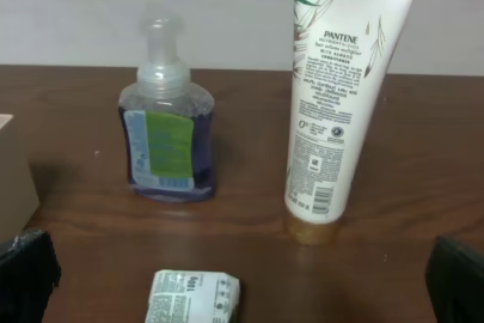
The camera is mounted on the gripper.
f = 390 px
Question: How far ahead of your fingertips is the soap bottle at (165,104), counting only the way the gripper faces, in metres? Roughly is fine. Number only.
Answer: 0.21

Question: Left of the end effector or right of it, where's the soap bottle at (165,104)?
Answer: left

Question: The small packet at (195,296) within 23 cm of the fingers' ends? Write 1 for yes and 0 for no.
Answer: 1

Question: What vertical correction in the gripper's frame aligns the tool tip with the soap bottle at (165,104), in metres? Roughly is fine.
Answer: down by 0.04

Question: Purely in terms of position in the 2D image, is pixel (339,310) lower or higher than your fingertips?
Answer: lower

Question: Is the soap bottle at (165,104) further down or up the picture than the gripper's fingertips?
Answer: up

